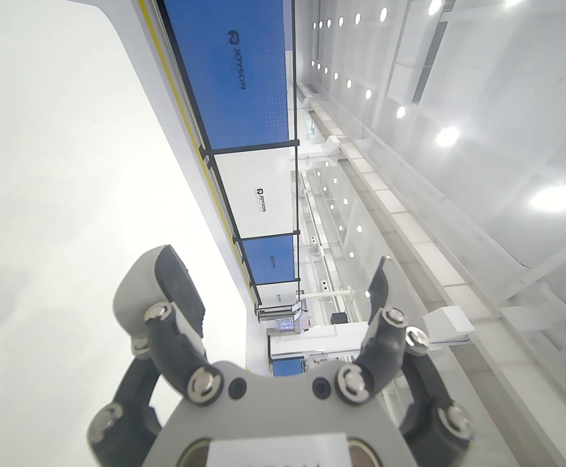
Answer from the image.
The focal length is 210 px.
lens-to-spot at pixel (334, 81) distance (feet)	20.2
farthest of the spot at pixel (122, 152) and the spot at pixel (247, 234)	spot at pixel (247, 234)
the spot at pixel (403, 188) camera distance (feet)	14.0
the spot at pixel (351, 92) z distance from camera (feet)	17.8
